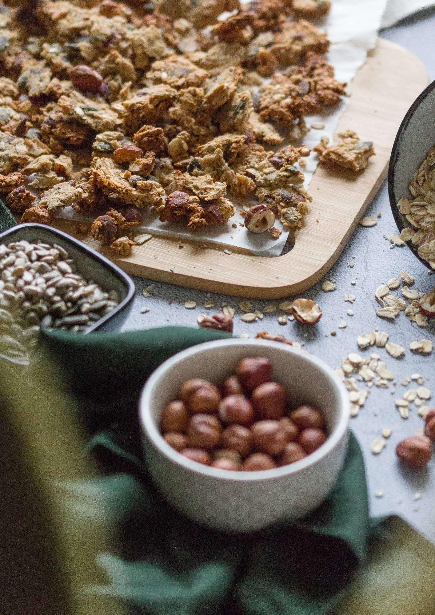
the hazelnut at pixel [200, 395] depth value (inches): 14.8
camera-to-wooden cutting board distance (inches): 22.1
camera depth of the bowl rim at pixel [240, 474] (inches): 13.6
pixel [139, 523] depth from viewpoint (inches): 14.8
